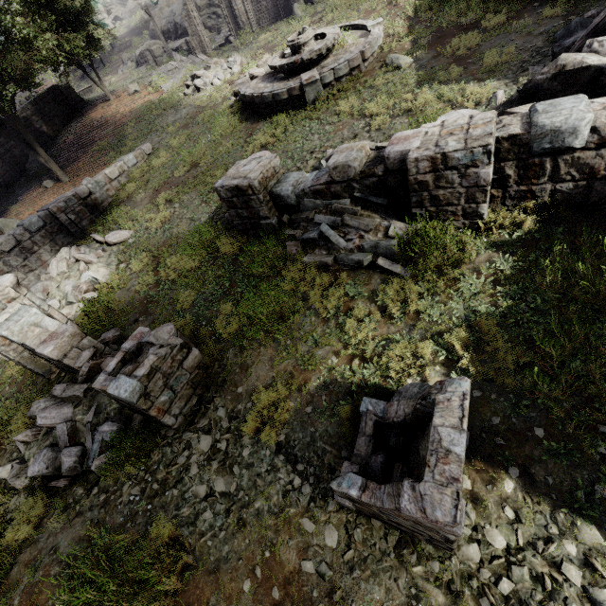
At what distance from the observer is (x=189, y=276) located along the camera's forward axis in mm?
8211

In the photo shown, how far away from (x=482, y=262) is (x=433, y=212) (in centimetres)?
131

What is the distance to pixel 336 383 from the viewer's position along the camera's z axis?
5168mm

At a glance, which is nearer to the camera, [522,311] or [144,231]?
[522,311]

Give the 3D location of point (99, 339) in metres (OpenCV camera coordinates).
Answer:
(-5.37, 0.96, 8.02)

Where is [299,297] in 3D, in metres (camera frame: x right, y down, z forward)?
(-0.07, -0.11, 6.23)

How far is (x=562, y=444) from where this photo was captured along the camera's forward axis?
367 centimetres

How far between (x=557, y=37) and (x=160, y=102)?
68.5ft

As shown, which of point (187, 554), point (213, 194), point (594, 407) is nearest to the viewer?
point (594, 407)

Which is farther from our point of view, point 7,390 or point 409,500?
point 7,390

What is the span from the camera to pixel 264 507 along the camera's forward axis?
14.7ft

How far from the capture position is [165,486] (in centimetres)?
509

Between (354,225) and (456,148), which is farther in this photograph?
(354,225)

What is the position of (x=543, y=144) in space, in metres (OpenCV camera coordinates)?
(3.66, -2.42, 4.62)

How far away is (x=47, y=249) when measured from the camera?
39.6 ft

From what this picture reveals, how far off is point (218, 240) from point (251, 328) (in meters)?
3.72

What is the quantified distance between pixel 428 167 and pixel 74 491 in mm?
8487

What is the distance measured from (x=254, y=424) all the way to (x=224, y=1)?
91.2ft

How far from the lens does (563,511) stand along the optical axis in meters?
3.43

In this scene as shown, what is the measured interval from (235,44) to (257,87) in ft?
39.8

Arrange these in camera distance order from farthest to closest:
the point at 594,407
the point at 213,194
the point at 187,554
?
the point at 213,194 > the point at 187,554 > the point at 594,407

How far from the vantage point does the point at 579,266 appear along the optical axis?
4.04 metres

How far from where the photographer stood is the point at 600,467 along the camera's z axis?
11.4 ft
